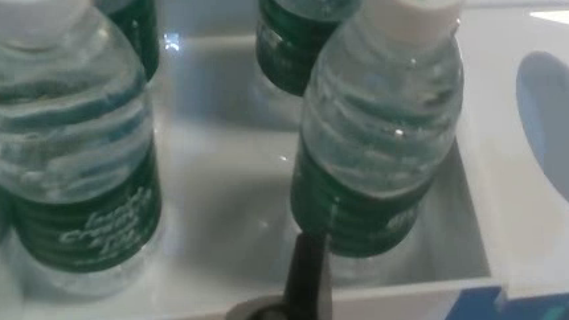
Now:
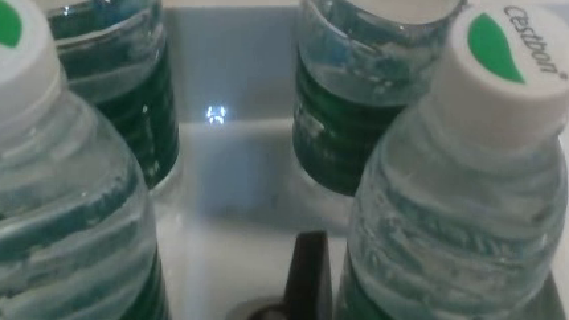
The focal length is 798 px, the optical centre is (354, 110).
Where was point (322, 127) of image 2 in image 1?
[280, 39]
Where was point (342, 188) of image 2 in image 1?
[296, 89]
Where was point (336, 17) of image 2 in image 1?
out of view
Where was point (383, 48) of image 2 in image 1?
out of view
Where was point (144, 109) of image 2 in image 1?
[134, 23]
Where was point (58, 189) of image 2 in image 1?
[88, 77]
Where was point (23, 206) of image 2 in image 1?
[63, 89]
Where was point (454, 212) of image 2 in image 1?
[379, 95]
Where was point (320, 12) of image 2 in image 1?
out of view
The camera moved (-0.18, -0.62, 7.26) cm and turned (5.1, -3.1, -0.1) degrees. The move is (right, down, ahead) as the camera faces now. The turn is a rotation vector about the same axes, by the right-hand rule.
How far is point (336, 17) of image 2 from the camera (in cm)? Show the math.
In image 1: out of view, so can't triangulate
Depth by eye ~ 26.5 cm
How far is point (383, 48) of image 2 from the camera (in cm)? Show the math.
In image 1: out of view, so can't triangulate
Depth by eye ~ 26.6 cm
